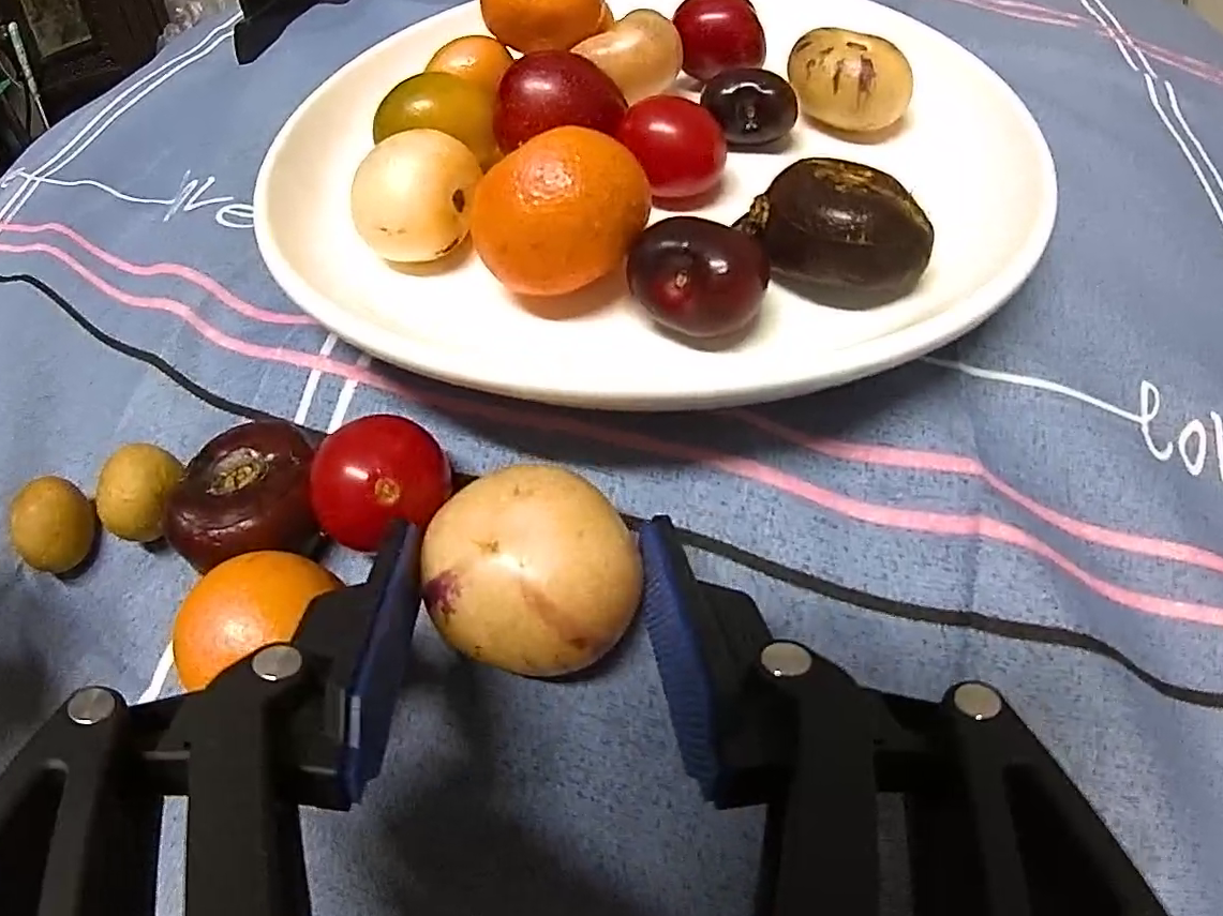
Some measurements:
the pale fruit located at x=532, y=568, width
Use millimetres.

39 mm

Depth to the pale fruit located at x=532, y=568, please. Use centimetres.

10.5 cm

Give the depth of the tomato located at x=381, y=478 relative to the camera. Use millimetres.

126 mm

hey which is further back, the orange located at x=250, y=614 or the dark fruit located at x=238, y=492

The dark fruit

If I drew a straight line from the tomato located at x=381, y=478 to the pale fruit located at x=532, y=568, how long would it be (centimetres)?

3.8 cm

